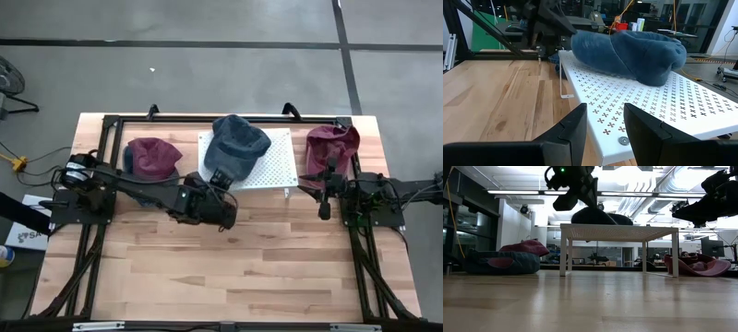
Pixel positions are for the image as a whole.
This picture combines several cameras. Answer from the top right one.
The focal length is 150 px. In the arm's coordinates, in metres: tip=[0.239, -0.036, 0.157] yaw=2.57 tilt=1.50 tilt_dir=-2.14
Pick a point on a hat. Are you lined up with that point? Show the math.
Hat: at (636, 51)
Where the gripper would land, going straight down: (603, 140)
Gap right in the image ≈ 0.059 m
Gap up in the image ≈ 0.147 m
Image right, in the arm's axes = (cos(yaw), sin(yaw)) = (cos(2.57), sin(2.57)) = (-0.841, 0.541)
Image up, in the arm's axes = (-sin(yaw), cos(yaw)) = (-0.541, -0.841)
Move = gap right × image right + gap up × image up = 0.059 × (-0.841, 0.541) + 0.147 × (-0.541, -0.841) = (-0.129, -0.092) m
Goal = tip + move = (0.239, -0.036) + (-0.129, -0.092) = (0.110, -0.128) m
Distance to move = √((-0.129)² + (-0.092)²) = 0.158 m
Lined up (within 0.02 m)? 0.158 ≥ 0.02, so no
